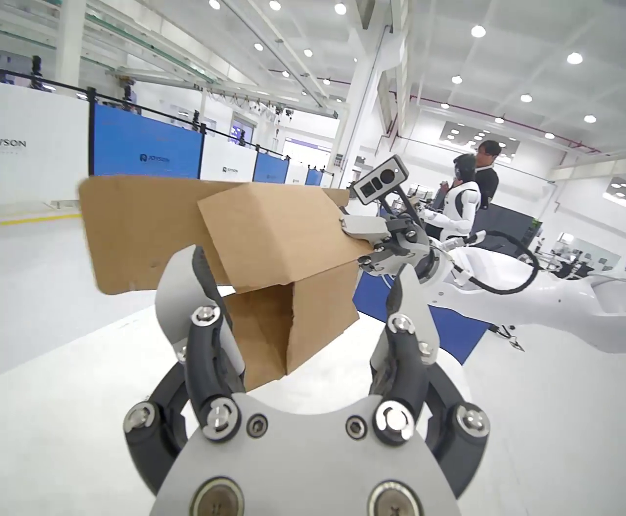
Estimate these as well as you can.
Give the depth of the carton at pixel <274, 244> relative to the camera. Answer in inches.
5.8 in
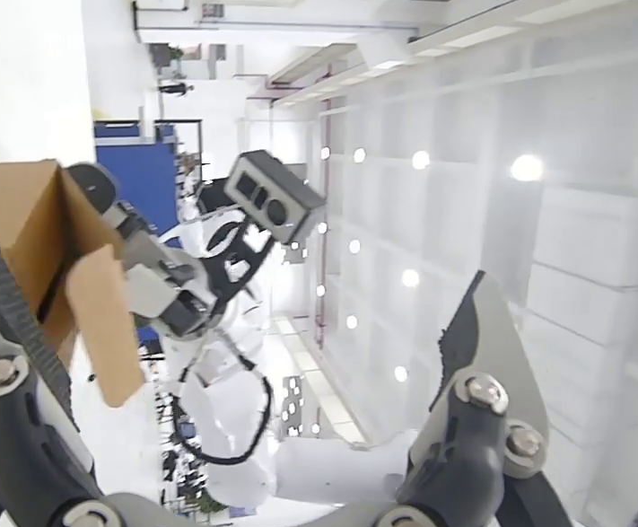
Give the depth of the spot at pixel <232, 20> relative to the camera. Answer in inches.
197.3 in
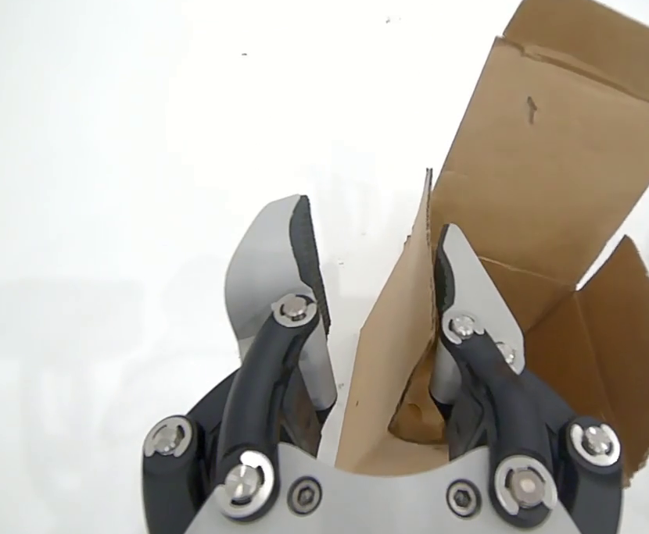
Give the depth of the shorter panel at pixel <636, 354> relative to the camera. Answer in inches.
4.3 in
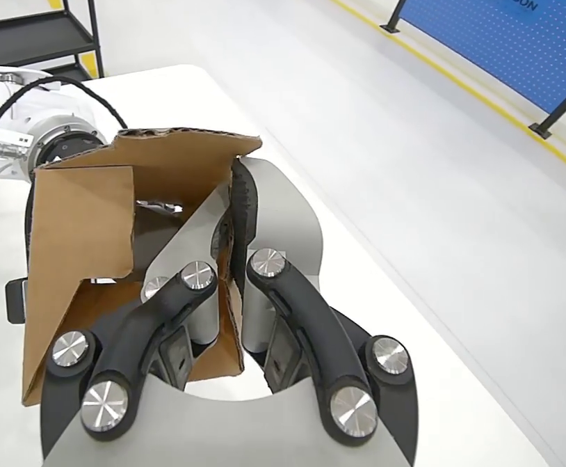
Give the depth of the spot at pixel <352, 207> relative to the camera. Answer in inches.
59.4 in
